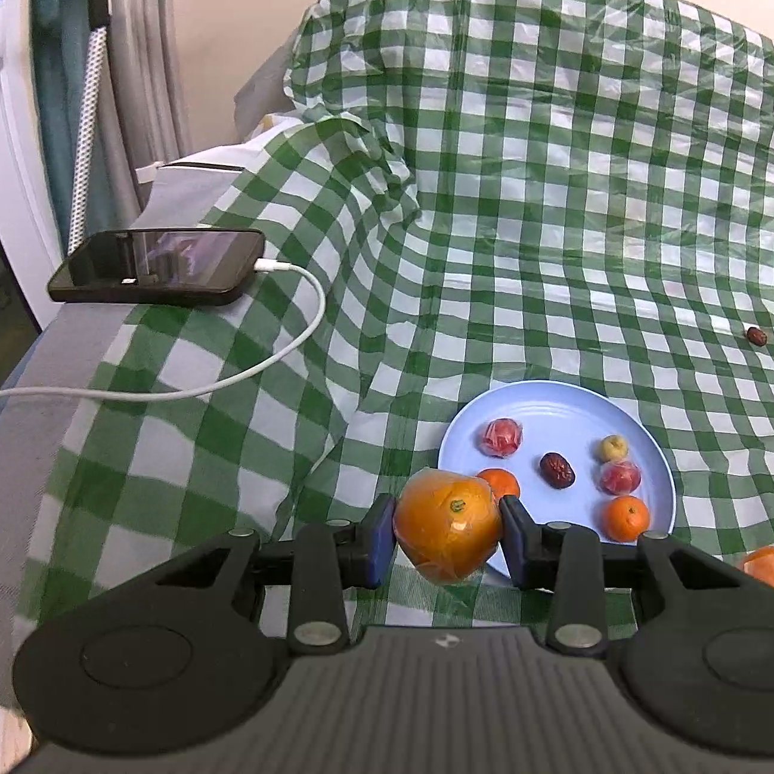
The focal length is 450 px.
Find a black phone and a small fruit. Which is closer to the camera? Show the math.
Black phone: pixel (189, 266), depth ≈ 23.7 cm
Small fruit: pixel (557, 473), depth ≈ 34.4 cm
Depths: 23.7 < 34.4
Answer: black phone
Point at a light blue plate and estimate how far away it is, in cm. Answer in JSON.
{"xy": [567, 420], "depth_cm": 39.6}
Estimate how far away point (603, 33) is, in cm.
41.7
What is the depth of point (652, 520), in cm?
32.4
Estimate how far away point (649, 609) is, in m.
0.07
